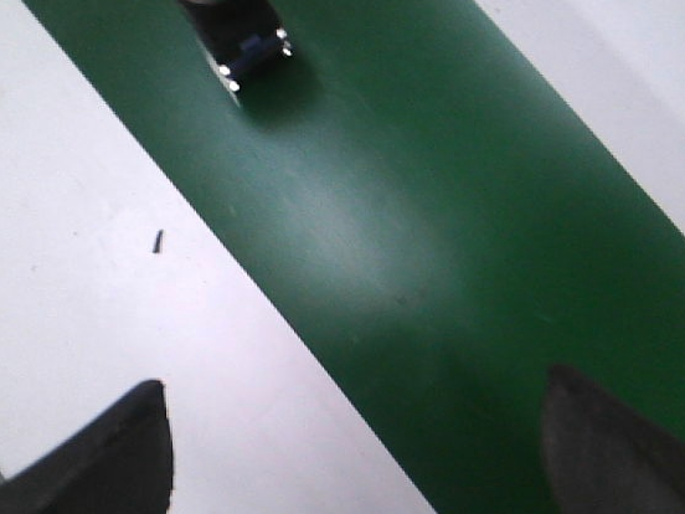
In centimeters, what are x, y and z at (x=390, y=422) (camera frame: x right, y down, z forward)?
(1.9, 6.6, 24.2)

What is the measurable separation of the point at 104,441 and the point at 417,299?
6.74 inches

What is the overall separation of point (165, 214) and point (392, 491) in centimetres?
18.5

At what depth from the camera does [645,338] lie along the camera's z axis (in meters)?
0.244

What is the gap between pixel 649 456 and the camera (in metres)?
0.081

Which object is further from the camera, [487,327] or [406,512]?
[406,512]

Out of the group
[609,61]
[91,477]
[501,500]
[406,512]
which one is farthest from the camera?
[609,61]

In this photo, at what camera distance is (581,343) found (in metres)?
0.244

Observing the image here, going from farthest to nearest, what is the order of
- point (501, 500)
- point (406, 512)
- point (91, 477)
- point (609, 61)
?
point (609, 61), point (406, 512), point (501, 500), point (91, 477)

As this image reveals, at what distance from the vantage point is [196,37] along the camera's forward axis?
263mm

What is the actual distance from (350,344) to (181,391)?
116 millimetres

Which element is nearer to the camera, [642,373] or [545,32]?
[642,373]

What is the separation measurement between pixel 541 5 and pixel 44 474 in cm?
33.6

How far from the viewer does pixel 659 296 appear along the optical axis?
246 mm

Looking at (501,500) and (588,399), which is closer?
(588,399)

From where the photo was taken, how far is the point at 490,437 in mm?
241

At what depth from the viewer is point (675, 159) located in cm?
32.4

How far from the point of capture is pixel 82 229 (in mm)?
326

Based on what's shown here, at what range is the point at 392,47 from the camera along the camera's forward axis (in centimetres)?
26.2

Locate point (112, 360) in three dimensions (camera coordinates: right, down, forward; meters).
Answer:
(-0.119, 0.053, 0.319)

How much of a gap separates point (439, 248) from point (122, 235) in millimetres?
174

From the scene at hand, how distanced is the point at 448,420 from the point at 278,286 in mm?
86

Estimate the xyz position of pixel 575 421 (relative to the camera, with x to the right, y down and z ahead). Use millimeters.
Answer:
(38, 27, 99)
